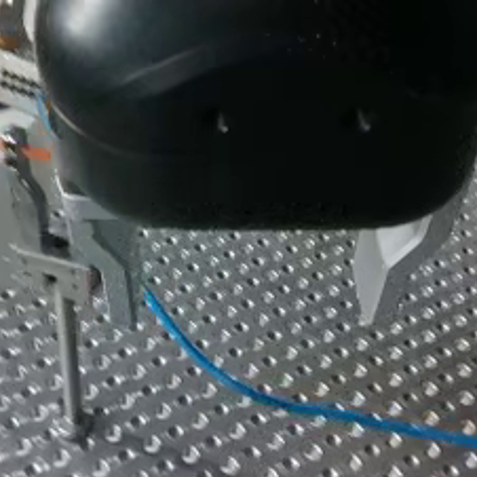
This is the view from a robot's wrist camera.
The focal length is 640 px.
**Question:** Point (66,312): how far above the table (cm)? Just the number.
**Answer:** 8.7

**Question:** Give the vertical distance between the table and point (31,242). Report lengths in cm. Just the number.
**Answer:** 12.7

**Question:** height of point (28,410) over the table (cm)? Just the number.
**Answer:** 0.0

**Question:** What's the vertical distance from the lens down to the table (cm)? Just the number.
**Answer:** 29.3

